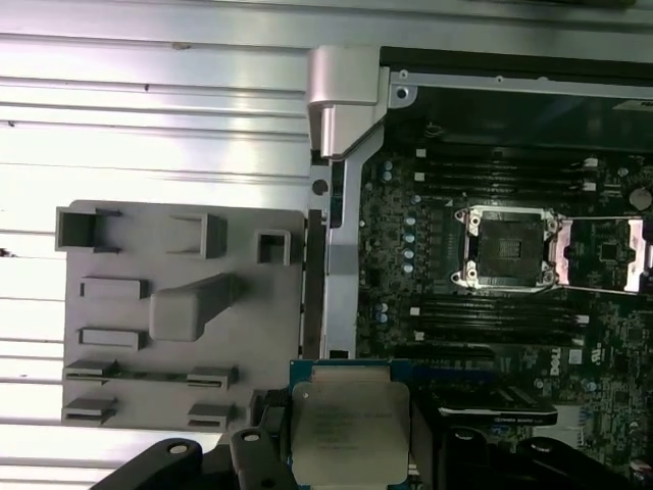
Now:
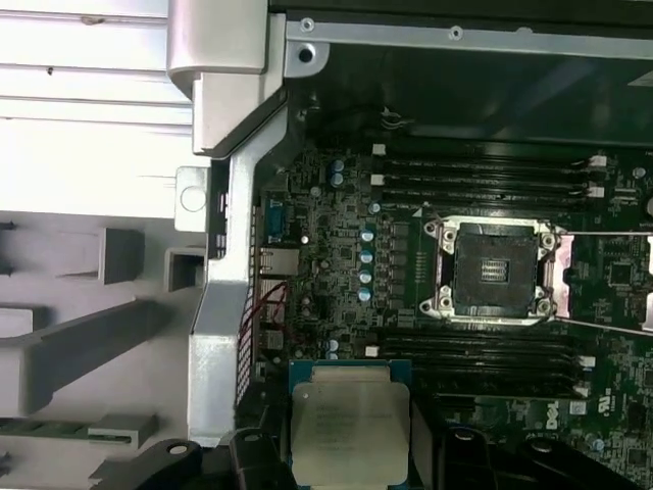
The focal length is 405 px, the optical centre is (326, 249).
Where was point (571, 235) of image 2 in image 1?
[570, 220]
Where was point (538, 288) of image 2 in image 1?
[544, 262]
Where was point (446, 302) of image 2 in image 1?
[472, 274]
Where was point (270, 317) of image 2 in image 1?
hidden
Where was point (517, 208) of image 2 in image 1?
[527, 199]
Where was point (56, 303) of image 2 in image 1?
[154, 277]
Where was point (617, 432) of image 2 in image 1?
[606, 377]
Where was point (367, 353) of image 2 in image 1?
[412, 313]
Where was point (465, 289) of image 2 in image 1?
[487, 263]
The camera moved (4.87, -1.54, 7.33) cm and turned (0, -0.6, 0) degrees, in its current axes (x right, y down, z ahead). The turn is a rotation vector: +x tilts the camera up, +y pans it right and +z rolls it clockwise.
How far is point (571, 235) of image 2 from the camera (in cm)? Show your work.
In image 1: (570, 220)
Lens distortion: small
Corrected for the turn = (570, 220) rotated by (0, 0.6, 0) degrees = (576, 220)
Disparity in y = 220 − 235 = -15 px
Pixels from centre = 220 − 249 = -29 px
Depth = (focal length × move down − pixels from centre × move ahead) ÷ disparity = (405 × (-1.54) − (-29) × 7.33) ÷ (-15) = (-623.7 − (-212.57)) ÷ (-15) = -411.13 ÷ (-15) = 27.4 cm
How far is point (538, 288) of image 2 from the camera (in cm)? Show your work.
In image 1: (544, 262)
Lens distortion: small
Corrected for the turn = (544, 262) rotated by (0, 0.6, 0) degrees = (550, 262)
Disparity in y = 262 − 288 = -26 px
Pixels from centre = 262 − 249 = 13 px
Depth = (focal length × move down − pixels from centre × move ahead) ÷ disparity = (405 × (-1.54) − 13 × 7.33) ÷ (-26) = (-623.7 − 95.29) ÷ (-26) = -718.99 ÷ (-26) = 27.7 cm
